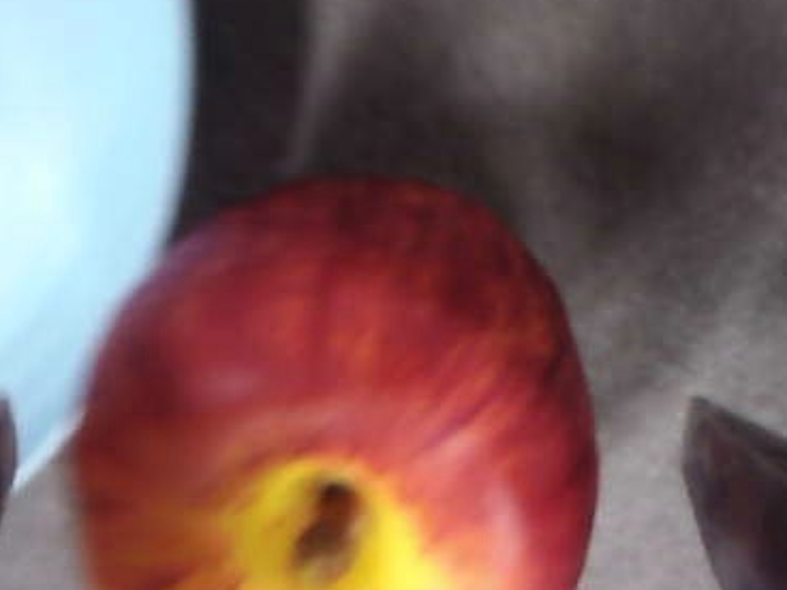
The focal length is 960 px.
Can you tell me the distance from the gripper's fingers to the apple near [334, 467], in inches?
Roughly 0.7 in.
